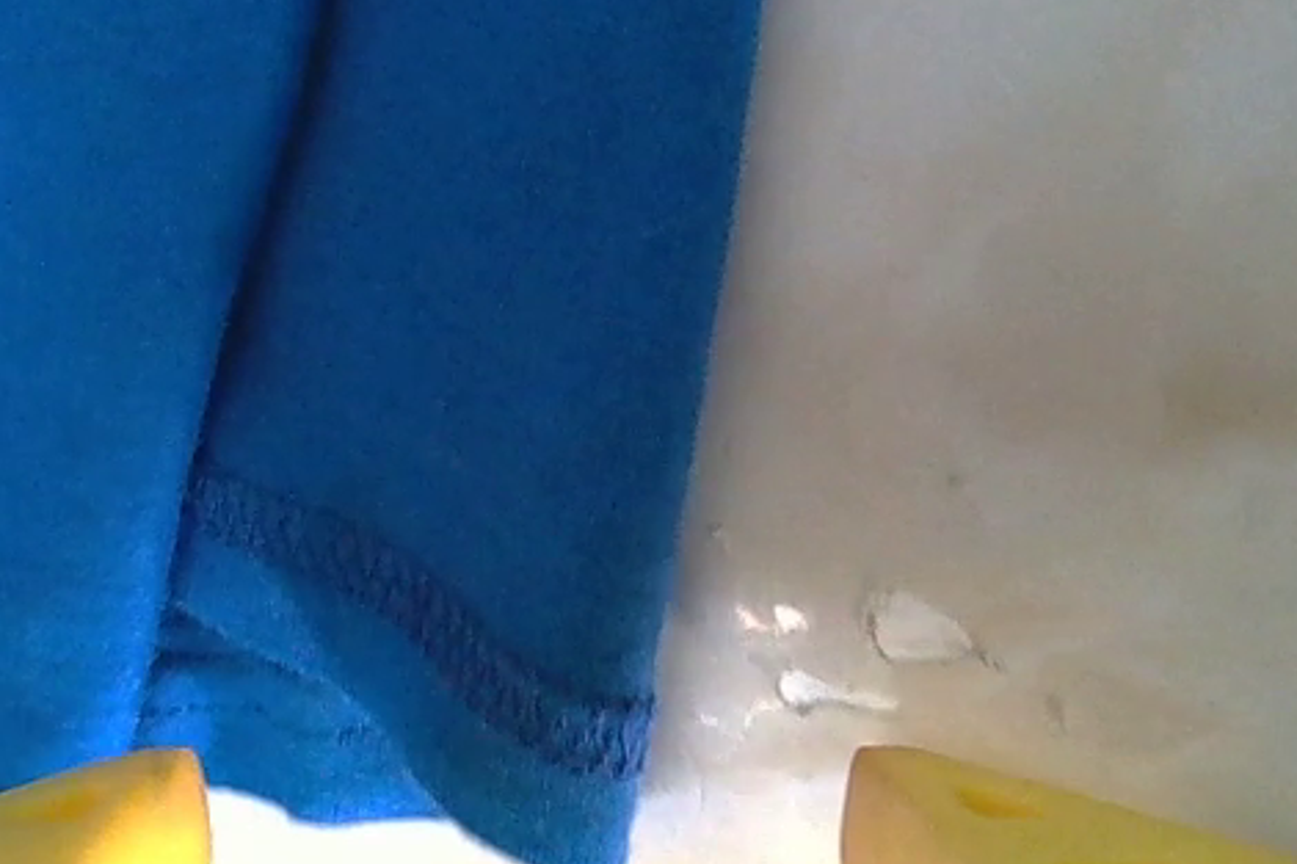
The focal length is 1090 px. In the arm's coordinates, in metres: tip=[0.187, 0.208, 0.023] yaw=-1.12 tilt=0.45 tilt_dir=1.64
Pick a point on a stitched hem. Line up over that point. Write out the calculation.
Stitched hem: at (594, 738)
Going straight down, the gripper lands at: (561, 752)
Gap right in the picture: about 0.003 m
Gap up in the picture: about 0.002 m
Picture right, in the arm's axes = (cos(yaw), sin(yaw)) = (cos(-1.12), sin(-1.12)) = (0.436, -0.900)
Picture up, in the arm's axes = (-sin(yaw), cos(yaw)) = (0.900, 0.436)
Move = gap right * picture right + gap up * picture up = 0.003 * (0.436, -0.900) + 0.002 * (0.900, 0.436) = (0.003, -0.002) m
Target = tip + move = (0.187, 0.208) + (0.003, -0.002) = (0.190, 0.206) m
Length of the move = sqrt(0.003^2 + (-0.002)^2) = 0.004 m
Lined up already (within 0.02 m)? 0.004 < 0.02, so yes
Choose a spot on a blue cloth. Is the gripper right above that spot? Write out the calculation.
Blue cloth: at (191, 131)
Going straight down, the gripper lands at: (561, 752)
Gap right in the picture: about -0.039 m
Gap up in the picture: about 0.055 m
Picture right, in the arm's axes = (cos(yaw), sin(yaw)) = (cos(-1.12), sin(-1.12)) = (0.436, -0.900)
Picture up, in the arm's axes = (-sin(yaw), cos(yaw)) = (0.900, 0.436)
Move = gap right * picture right + gap up * picture up = -0.039 * (0.436, -0.900) + 0.055 * (0.900, 0.436) = (0.032, 0.059) m
Target = tip + move = (0.187, 0.208) + (0.032, 0.059) = (0.219, 0.267) m
Length of the move = sqrt(0.032^2 + 0.059^2) = 0.067 m
Lined up (within 0.02 m)? 0.067 >= 0.02, so no
